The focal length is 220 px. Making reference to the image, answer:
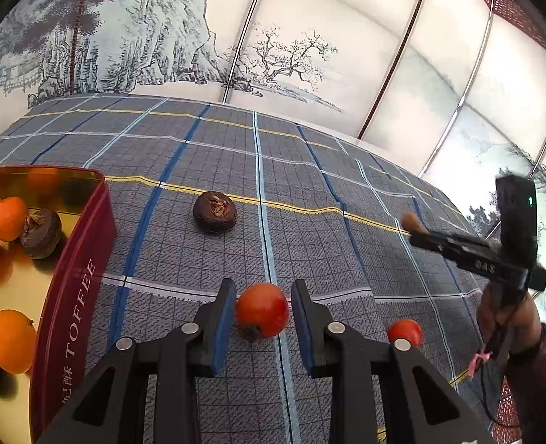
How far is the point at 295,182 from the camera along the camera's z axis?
28.2 cm

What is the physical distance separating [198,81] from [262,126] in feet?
1.01

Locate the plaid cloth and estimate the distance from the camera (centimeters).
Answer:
[303,199], 26.0 centimeters

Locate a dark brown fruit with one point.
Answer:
[214,216]

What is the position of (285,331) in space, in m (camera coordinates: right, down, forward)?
(0.009, 0.073, 0.137)

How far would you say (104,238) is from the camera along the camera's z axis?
4.64 inches

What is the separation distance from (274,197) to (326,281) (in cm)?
10.9

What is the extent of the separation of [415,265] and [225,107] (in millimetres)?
472

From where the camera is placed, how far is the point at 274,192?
25.1 cm

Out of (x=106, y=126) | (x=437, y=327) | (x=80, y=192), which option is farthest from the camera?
(x=106, y=126)

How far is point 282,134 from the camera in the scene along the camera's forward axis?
407mm

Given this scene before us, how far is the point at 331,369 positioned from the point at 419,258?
0.27 m

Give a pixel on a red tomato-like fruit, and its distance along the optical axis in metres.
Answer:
(262, 310), 0.116 metres

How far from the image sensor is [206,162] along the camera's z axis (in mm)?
255

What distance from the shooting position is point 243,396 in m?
0.10

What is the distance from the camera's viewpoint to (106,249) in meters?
0.12

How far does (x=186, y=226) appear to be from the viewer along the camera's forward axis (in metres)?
0.17

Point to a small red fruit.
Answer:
[405, 332]

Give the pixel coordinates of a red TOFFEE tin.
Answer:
[96,214]

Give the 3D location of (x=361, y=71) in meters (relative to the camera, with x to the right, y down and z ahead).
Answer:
(0.294, -0.498, 0.576)

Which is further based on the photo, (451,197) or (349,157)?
(451,197)

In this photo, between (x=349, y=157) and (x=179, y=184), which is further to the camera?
(x=349, y=157)
